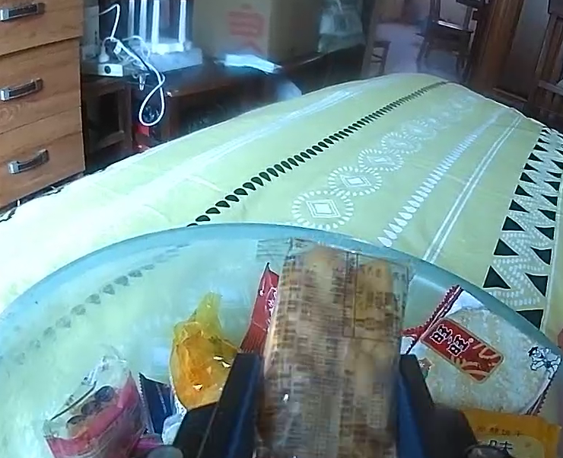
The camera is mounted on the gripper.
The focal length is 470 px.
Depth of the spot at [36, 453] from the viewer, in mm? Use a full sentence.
The spot at [36, 453] sits 192 mm from the camera.

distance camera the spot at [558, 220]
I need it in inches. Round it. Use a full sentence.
In camera coordinates, the spot at [558, 220] has a depth of 26 in.

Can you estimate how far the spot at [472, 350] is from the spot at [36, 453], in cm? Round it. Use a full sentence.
The segment joining the spot at [36, 453] and the spot at [472, 350] has a length of 25 cm.

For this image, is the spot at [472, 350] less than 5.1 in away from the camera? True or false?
false

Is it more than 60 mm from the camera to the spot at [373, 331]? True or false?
true

